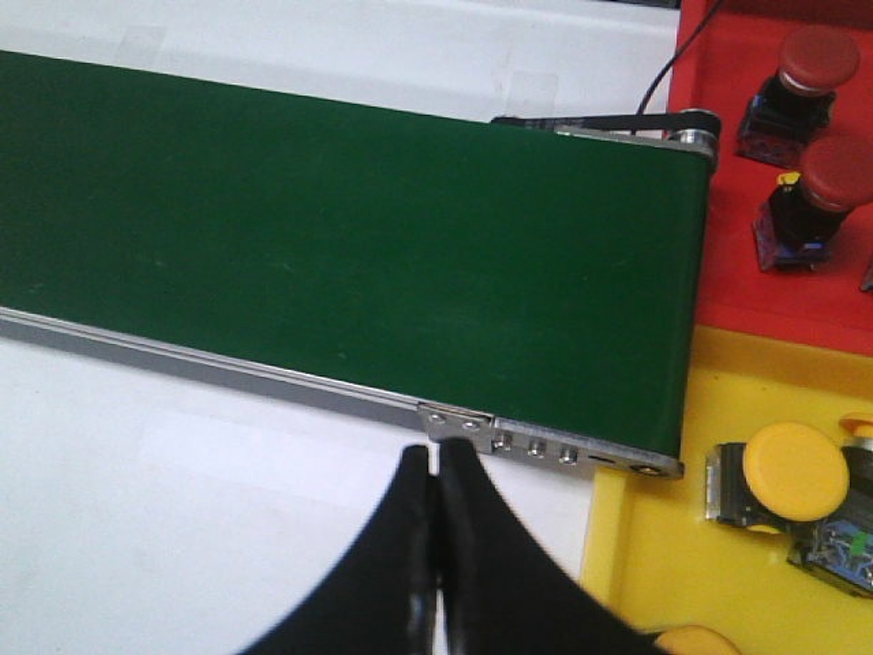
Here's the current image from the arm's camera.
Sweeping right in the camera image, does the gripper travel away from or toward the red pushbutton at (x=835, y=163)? toward
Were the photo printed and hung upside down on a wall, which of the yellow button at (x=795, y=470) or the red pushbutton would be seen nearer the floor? the red pushbutton
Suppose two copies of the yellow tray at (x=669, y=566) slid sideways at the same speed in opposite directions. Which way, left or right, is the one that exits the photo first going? right
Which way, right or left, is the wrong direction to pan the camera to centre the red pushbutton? left
